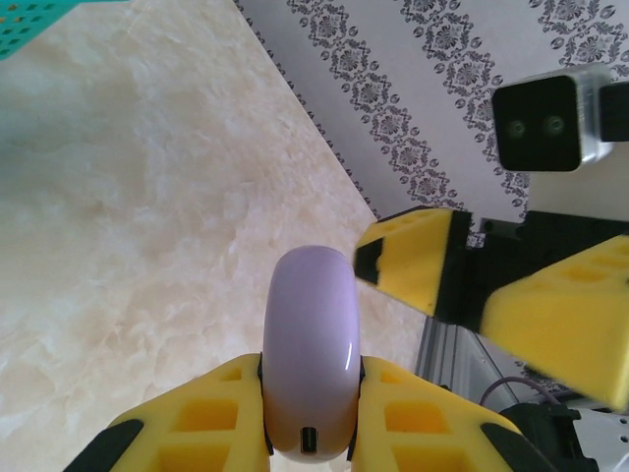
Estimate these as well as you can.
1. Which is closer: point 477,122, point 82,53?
Looks like point 82,53.
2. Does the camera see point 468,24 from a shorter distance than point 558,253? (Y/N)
N
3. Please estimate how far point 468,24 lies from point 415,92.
About 11.1 centimetres.
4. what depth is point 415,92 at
Close to 58.8 centimetres.
